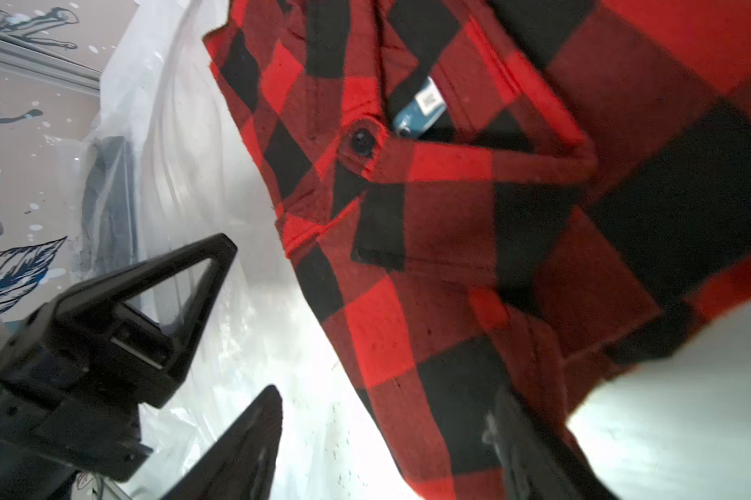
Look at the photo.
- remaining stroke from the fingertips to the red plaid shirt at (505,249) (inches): 1.0
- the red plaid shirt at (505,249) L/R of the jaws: right
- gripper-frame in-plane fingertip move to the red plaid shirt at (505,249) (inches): right 1.6 / up 1.4
